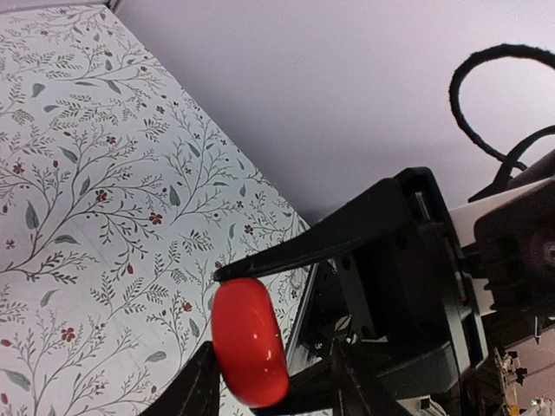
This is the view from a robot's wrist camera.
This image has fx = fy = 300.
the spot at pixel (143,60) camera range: 48.0 cm
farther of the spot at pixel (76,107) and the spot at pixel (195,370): the spot at pixel (76,107)
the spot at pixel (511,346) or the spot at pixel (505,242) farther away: the spot at pixel (511,346)
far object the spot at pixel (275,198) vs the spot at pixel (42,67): the spot at pixel (275,198)
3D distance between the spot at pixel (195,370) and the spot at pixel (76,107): 39.8 cm
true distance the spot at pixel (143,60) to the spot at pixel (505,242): 59.2 cm
